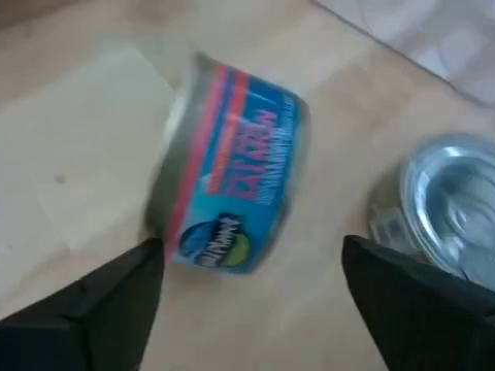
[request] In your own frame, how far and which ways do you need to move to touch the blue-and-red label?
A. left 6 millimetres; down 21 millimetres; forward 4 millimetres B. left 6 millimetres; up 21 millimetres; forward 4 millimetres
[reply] B
